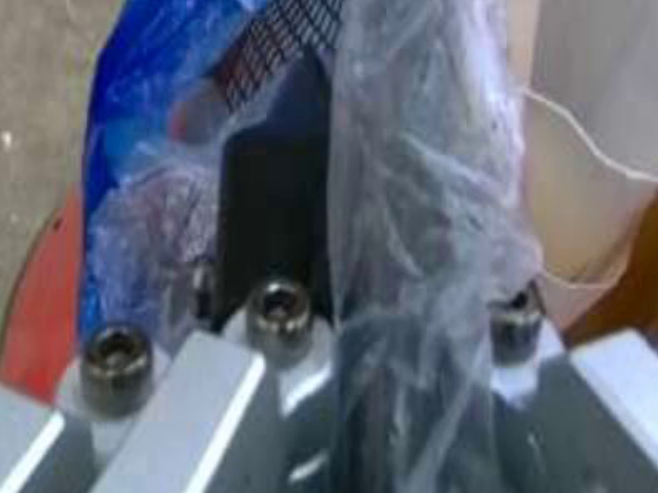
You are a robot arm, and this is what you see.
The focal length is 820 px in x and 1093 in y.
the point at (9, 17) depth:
51.0 cm
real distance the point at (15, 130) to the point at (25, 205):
4.0 cm
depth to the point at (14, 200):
46.8 cm
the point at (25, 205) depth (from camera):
47.0 cm
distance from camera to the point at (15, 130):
48.4 cm
